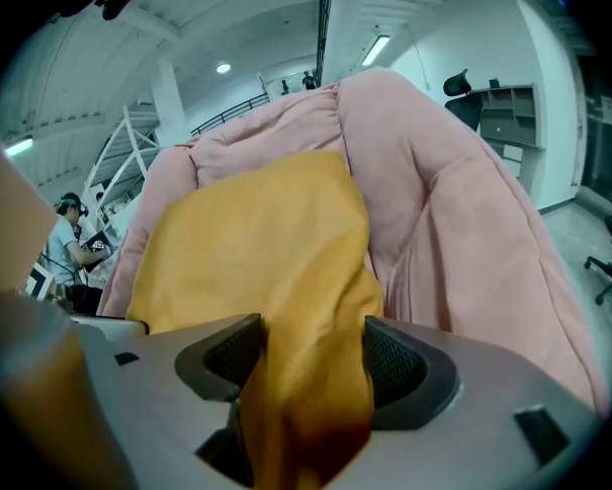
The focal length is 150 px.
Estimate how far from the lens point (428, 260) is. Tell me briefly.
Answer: That's 11.4 cm.
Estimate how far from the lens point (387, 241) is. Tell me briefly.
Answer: That's 18.4 cm.
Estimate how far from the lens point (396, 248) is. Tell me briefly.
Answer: That's 17.4 cm.
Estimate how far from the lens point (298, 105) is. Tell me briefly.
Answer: That's 24.0 cm.
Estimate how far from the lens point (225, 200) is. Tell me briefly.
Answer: That's 17.7 cm.
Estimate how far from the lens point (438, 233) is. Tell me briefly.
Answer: That's 10.8 cm.
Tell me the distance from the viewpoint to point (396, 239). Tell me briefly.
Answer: 17.2 cm from the camera.
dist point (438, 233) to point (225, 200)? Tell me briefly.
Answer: Roughly 23.3 cm in a straight line.
